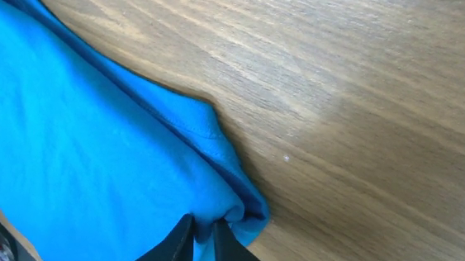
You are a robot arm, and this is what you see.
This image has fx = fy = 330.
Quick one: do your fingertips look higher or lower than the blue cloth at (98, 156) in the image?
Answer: lower
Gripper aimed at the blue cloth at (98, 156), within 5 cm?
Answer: nope
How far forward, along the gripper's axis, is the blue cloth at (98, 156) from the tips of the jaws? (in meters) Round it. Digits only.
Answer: 0.05
